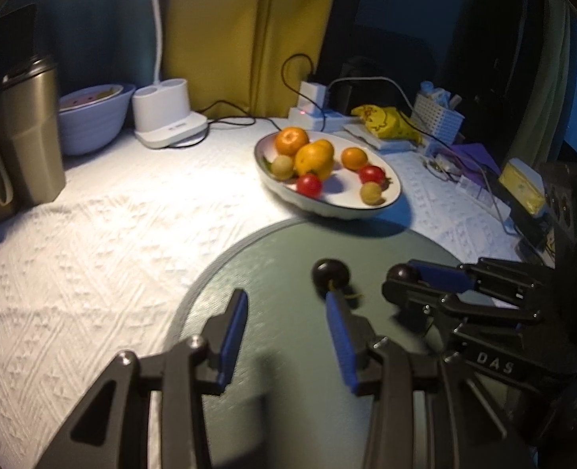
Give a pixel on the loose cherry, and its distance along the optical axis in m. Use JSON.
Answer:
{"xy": [330, 276], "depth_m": 0.162}

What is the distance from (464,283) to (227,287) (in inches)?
6.73

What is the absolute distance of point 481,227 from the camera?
0.295 m

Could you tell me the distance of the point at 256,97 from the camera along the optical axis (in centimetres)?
39.5

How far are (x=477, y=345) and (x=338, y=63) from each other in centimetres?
55.0

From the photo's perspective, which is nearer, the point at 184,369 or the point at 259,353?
the point at 184,369

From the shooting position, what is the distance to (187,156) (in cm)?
27.9

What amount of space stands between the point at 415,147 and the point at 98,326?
566 mm

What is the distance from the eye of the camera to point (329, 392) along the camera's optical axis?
0.406 feet

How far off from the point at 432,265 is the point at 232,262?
0.153 m

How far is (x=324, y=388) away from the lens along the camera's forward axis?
0.125m

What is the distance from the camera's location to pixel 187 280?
163mm

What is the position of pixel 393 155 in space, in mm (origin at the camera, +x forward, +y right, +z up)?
(401, 193, 146)

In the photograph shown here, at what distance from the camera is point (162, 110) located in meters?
0.287

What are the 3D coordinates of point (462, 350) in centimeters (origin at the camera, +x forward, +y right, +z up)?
(8.0, 7.9, -5.2)

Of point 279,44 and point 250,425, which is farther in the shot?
point 279,44

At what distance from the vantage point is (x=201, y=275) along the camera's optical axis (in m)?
0.166
